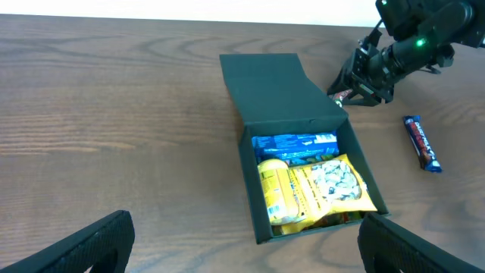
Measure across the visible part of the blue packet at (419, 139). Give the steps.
Real span ≈ 13.3 cm
Endpoints: (409, 116), (432, 171)
Span in the image = √((432 - 409)² + (171 - 116)²) = 60 px
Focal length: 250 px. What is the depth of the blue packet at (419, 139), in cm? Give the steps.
Distance = focal length · real span / span in the image = 250 · 13.3 / 60 = 55.4 cm
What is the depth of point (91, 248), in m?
0.071
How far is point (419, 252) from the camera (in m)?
0.064
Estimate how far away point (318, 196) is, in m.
0.394
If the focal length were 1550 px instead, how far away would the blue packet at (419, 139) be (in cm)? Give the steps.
Distance = focal length · real span / span in the image = 1550 · 13.3 / 60 = 343.6 cm
